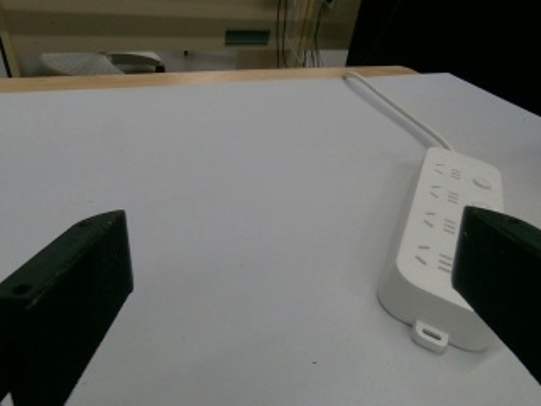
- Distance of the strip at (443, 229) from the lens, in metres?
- 0.258 metres
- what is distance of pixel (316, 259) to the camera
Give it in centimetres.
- 25.9 centimetres
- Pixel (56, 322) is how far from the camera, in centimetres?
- 6.4 centimetres
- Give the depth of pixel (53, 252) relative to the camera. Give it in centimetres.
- 7.2 centimetres
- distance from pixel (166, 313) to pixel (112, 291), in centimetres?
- 13.1 centimetres
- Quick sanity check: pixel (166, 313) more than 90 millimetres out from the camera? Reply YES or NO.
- YES
